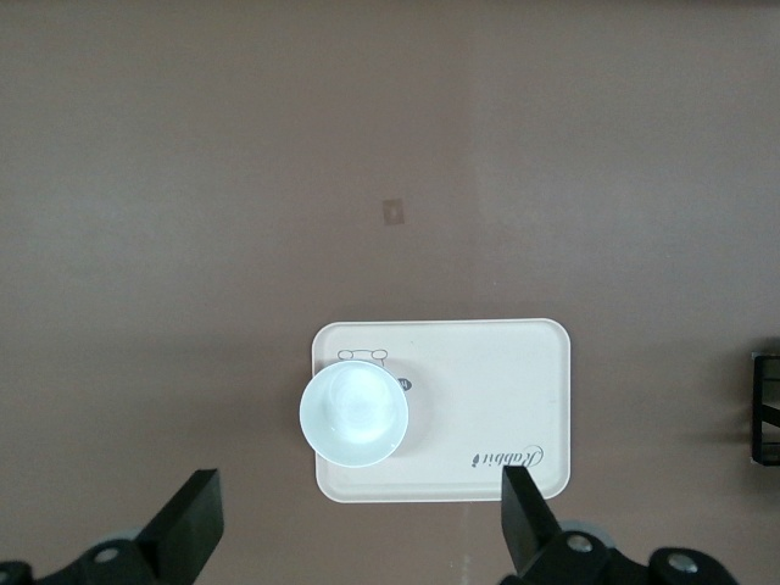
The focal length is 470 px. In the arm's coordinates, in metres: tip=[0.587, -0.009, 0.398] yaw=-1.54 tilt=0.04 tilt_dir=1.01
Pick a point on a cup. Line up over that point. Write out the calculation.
Cup: at (354, 402)
Where the gripper would land: (396, 326)
Error right in the picture: about -0.052 m
Error up in the picture: about -0.086 m
Picture right, in the arm's axes = (cos(yaw), sin(yaw)) = (cos(-1.54), sin(-1.54)) = (0.031, -1.000)
Picture up, in the arm's axes = (-sin(yaw), cos(yaw)) = (1.000, 0.031)
Move = error right * picture right + error up * picture up = -0.052 * (0.031, -1.000) + (-0.086) * (1.000, 0.031) = (-0.088, 0.049) m
New position = tip + move = (0.587, -0.009) + (-0.088, 0.049) = (0.499, 0.040) m
Length of the move = sqrt((-0.088)^2 + 0.049^2) = 0.101 m
Lined up already (within 0.02 m)? 0.101 >= 0.02, so no
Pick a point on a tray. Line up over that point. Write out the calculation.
Tray: at (485, 384)
Where the gripper would land: (396, 326)
Error right in the picture: about 0.106 m
Error up in the picture: about -0.071 m
Picture right, in the arm's axes = (cos(yaw), sin(yaw)) = (cos(-1.54), sin(-1.54)) = (0.031, -1.000)
Picture up, in the arm's axes = (-sin(yaw), cos(yaw)) = (1.000, 0.031)
Move = error right * picture right + error up * picture up = 0.106 * (0.031, -1.000) + (-0.071) * (1.000, 0.031) = (-0.068, -0.108) m
New position = tip + move = (0.587, -0.009) + (-0.068, -0.108) = (0.519, -0.117) m
Length of the move = sqrt((-0.068)^2 + (-0.108)^2) = 0.128 m
Lined up already (within 0.02 m)? 0.128 >= 0.02, so no
